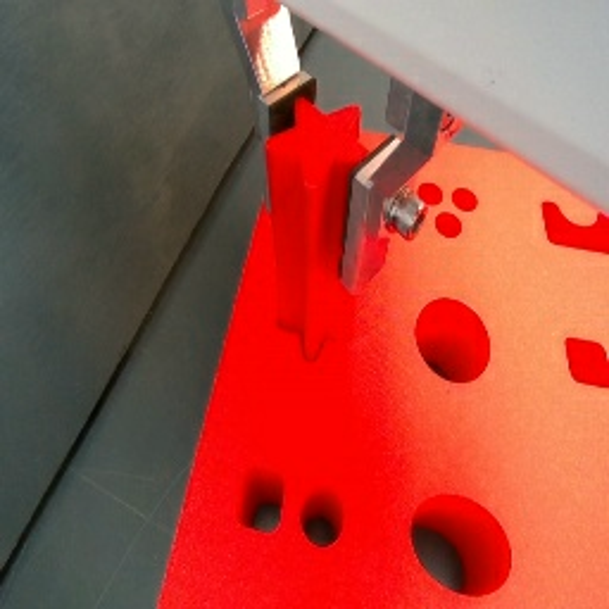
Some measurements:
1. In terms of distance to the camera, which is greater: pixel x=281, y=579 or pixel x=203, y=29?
Pixel x=203, y=29
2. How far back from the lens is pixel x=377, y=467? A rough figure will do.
15 centimetres
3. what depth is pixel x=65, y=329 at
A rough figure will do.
21 centimetres
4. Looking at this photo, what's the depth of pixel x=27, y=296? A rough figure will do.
20 centimetres
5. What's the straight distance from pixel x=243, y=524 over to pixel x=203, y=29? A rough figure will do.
28 centimetres
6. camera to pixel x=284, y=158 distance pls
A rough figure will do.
12 centimetres
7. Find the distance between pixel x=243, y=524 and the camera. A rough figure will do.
15 centimetres
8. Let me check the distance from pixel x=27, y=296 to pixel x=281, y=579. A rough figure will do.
17 centimetres
